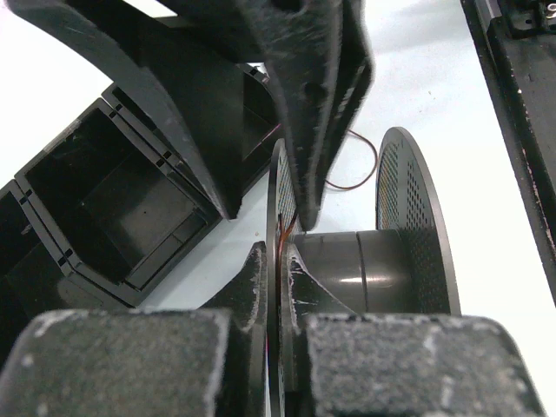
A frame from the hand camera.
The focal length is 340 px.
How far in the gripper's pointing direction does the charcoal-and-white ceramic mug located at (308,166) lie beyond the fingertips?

I don't see a charcoal-and-white ceramic mug.

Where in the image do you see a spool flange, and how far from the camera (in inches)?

(276,200), 5.5 inches

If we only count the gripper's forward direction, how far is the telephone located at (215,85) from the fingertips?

I can't tell, because I don't see any telephone.

